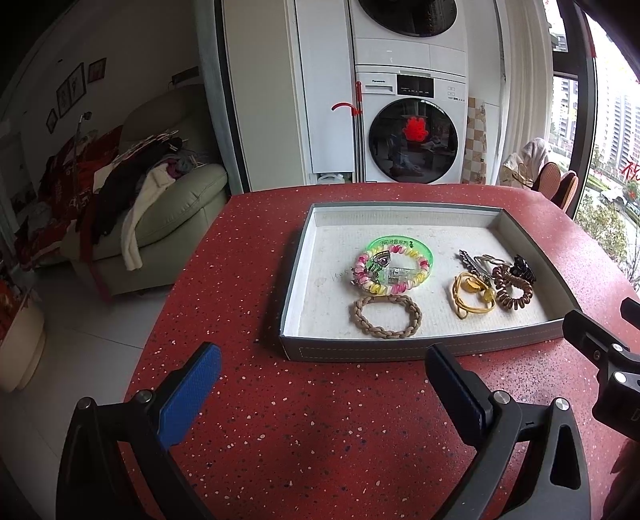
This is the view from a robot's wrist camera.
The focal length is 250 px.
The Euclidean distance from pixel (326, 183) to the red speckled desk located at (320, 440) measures 133.5cm.
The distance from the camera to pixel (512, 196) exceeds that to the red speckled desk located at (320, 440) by 27.0cm.
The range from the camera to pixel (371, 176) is 126.2cm.
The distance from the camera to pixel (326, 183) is 132.2cm.
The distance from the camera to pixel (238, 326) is 22.5cm.
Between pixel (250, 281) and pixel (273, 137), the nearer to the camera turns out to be pixel (250, 281).
